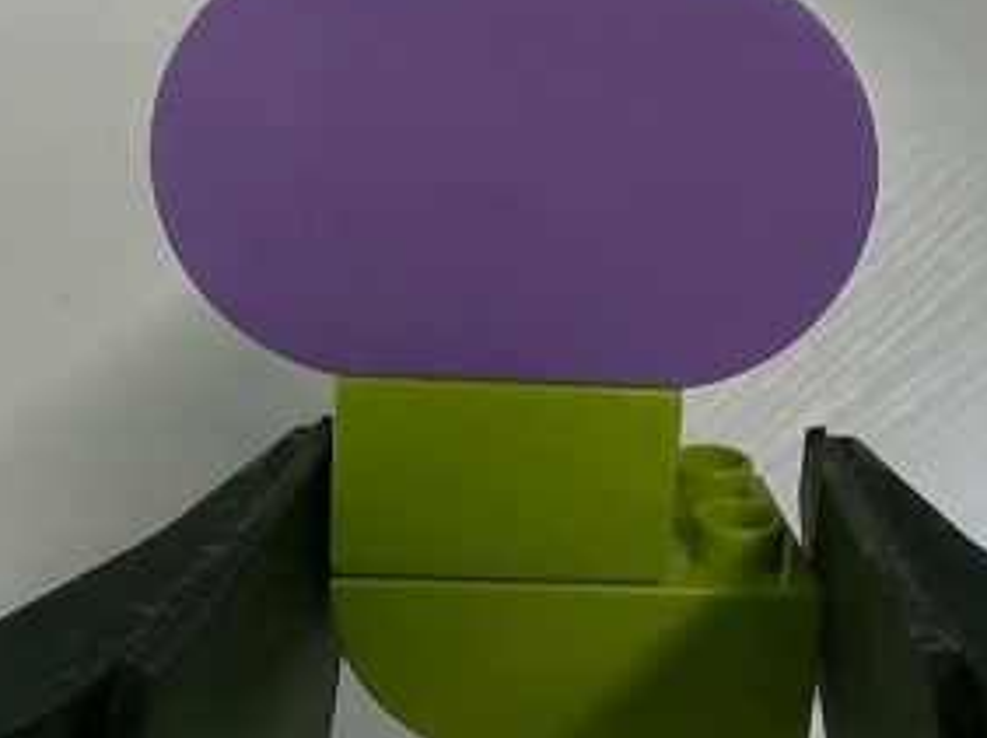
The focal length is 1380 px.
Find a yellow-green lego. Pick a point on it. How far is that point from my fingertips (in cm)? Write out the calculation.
Where the fingertips would meet: pixel (581, 466), depth ~ 14.9 cm
Yellow-green lego: pixel (463, 477), depth ~ 12.3 cm
Ahead = object depth - fingertip depth = 12.3 - 14.9 = -2.6 cm
Right of the fingertips ~ -0.9 cm
Down from the fingertips ~ -0.2 cm
Distance = sqrt(ahead**2 + right**2 + down**2) = sqrt((-2.6)**2 + (-0.9)**2 + (-0.2)**2) = 2.8 cm
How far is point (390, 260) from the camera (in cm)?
11.6
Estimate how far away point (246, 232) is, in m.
0.11
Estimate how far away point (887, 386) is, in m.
0.27
